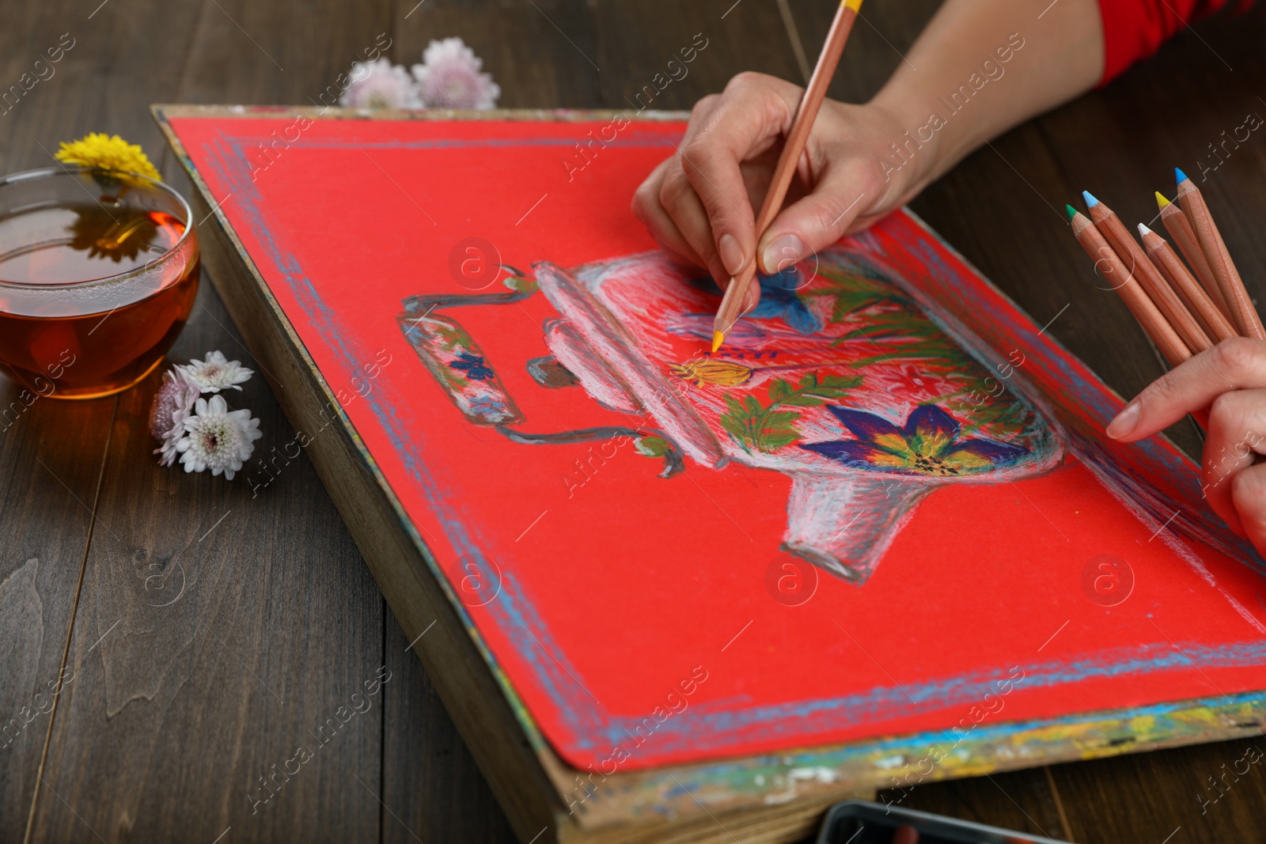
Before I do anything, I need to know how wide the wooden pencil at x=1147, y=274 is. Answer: ~0.3 inches
